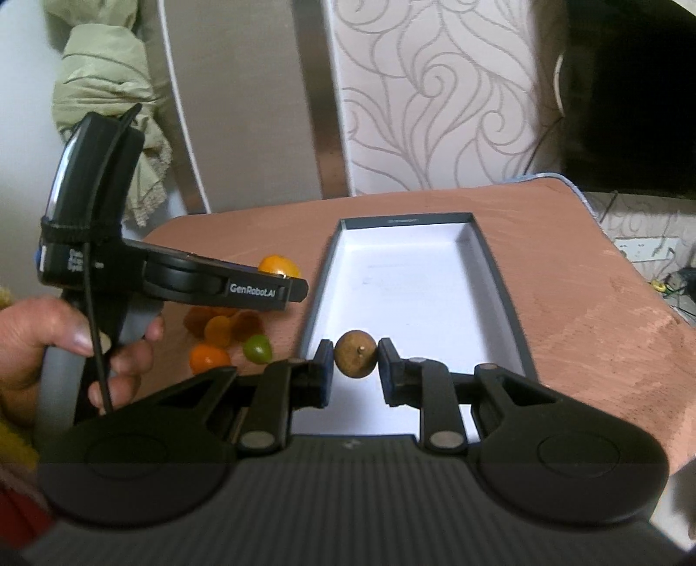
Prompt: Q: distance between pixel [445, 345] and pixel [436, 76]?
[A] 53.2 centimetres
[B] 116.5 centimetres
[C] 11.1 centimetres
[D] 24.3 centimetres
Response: A

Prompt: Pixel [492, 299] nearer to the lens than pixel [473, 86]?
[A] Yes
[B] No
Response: A

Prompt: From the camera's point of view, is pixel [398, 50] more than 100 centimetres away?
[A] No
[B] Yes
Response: A

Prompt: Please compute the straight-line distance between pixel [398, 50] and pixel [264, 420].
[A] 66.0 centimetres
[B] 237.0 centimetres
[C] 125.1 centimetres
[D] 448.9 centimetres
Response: A

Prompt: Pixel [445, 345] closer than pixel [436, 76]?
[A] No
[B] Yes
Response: B

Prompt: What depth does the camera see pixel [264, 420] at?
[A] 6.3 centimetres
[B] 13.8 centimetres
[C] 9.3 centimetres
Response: A

